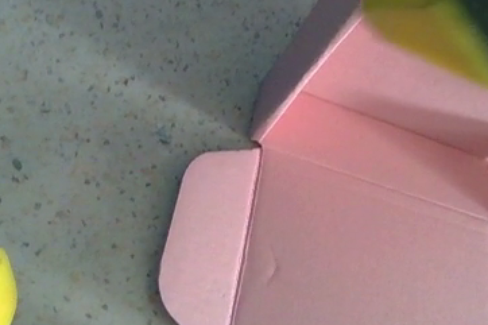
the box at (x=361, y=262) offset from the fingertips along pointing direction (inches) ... 4.8
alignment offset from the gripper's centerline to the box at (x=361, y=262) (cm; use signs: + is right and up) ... [+5.0, -12.1]
